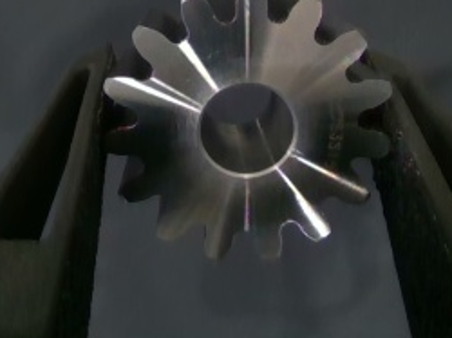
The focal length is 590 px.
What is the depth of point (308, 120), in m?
0.100
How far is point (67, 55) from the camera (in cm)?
18.9
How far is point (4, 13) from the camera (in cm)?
18.6
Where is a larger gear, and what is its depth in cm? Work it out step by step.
Position in the image: (244, 138)
Opposite edges: (122, 151), (388, 82)
Apparent span = √((388 - 122)² + (151 - 82)²) = 275 px
Real span ≈ 4.7 cm
Distance from the camera = focal length × real span / apparent span = 590 × 4.7 / 275 = 10.1 cm
